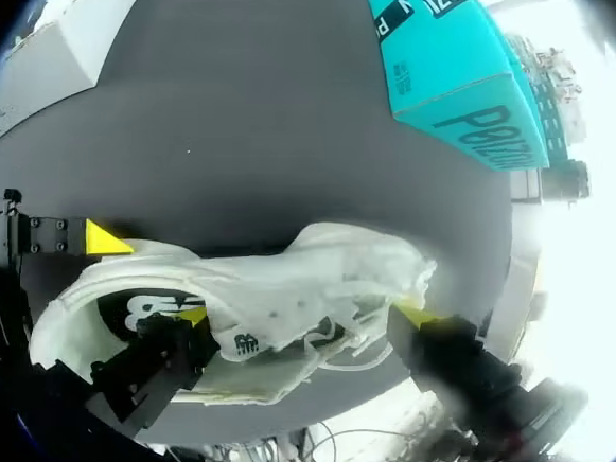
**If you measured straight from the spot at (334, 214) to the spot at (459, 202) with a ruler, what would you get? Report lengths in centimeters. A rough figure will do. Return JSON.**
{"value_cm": 24}

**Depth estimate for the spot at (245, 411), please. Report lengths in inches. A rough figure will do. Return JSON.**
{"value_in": 7}

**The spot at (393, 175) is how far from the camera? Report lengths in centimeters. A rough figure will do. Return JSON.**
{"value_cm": 23}

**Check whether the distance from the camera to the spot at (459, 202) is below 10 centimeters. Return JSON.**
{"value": false}

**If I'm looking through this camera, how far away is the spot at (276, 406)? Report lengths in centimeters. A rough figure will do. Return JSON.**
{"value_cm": 20}

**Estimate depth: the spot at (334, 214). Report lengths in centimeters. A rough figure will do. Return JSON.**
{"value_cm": 20}

